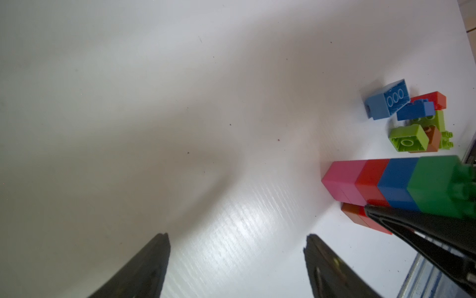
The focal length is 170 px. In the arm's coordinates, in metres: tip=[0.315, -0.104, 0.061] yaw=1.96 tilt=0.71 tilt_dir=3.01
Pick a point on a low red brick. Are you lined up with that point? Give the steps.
Low red brick: at (373, 222)
Where the gripper would land if lowered vertically: (214, 219)
Offset right in the picture ≈ 0.154 m
Offset up in the picture ≈ -0.011 m
Picture right, in the arm's axes = (cos(yaw), sin(yaw)) = (cos(1.96), sin(1.96)) = (-0.379, 0.925)
Picture up, in the arm's axes = (-sin(yaw), cos(yaw)) = (-0.925, -0.379)
Move = offset right × picture right + offset up × picture up = 0.154 × (-0.379, 0.925) + (-0.011) × (-0.925, -0.379) = (-0.048, 0.147) m
Target = tip + move = (0.315, -0.104) + (-0.048, 0.147) = (0.267, 0.043) m
Length of the move = √((-0.048)² + 0.147²) = 0.155 m
Lined up (within 0.02 m)? 0.155 ≥ 0.02, so no
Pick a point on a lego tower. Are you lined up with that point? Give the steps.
Lego tower: at (386, 180)
Where the gripper would land if lowered vertically: (214, 219)
Offset right in the picture ≈ 0.131 m
Offset up in the picture ≈ 0.030 m
Picture right, in the arm's axes = (cos(yaw), sin(yaw)) = (cos(1.96), sin(1.96)) = (-0.379, 0.925)
Picture up, in the arm's axes = (-sin(yaw), cos(yaw)) = (-0.925, -0.379)
Move = offset right × picture right + offset up × picture up = 0.131 × (-0.379, 0.925) + 0.030 × (-0.925, -0.379) = (-0.077, 0.110) m
Target = tip + move = (0.315, -0.104) + (-0.077, 0.110) = (0.238, 0.006) m
Length of the move = √((-0.077)² + 0.110²) = 0.134 m
Lined up (within 0.02 m)? 0.134 ≥ 0.02, so no
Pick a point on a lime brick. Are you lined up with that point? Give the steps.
Lime brick: at (408, 138)
Where the gripper would land if lowered vertically: (214, 219)
Offset right in the picture ≈ 0.273 m
Offset up in the picture ≈ 0.079 m
Picture right, in the arm's axes = (cos(yaw), sin(yaw)) = (cos(1.96), sin(1.96)) = (-0.379, 0.925)
Picture up, in the arm's axes = (-sin(yaw), cos(yaw)) = (-0.925, -0.379)
Move = offset right × picture right + offset up × picture up = 0.273 × (-0.379, 0.925) + 0.079 × (-0.925, -0.379) = (-0.177, 0.223) m
Target = tip + move = (0.315, -0.104) + (-0.177, 0.223) = (0.138, 0.119) m
Length of the move = √((-0.177)² + 0.223²) = 0.285 m
Lined up (within 0.02 m)? 0.285 ≥ 0.02, so no
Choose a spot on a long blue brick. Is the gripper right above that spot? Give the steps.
Long blue brick: at (386, 103)
Where the gripper would land if lowered vertically: (214, 219)
Offset right in the picture ≈ 0.213 m
Offset up in the picture ≈ 0.115 m
Picture right, in the arm's axes = (cos(yaw), sin(yaw)) = (cos(1.96), sin(1.96)) = (-0.379, 0.925)
Picture up, in the arm's axes = (-sin(yaw), cos(yaw)) = (-0.925, -0.379)
Move = offset right × picture right + offset up × picture up = 0.213 × (-0.379, 0.925) + 0.115 × (-0.925, -0.379) = (-0.187, 0.153) m
Target = tip + move = (0.315, -0.104) + (-0.187, 0.153) = (0.128, 0.049) m
Length of the move = √((-0.187)² + 0.153²) = 0.242 m
Lined up (within 0.02 m)? 0.242 ≥ 0.02, so no
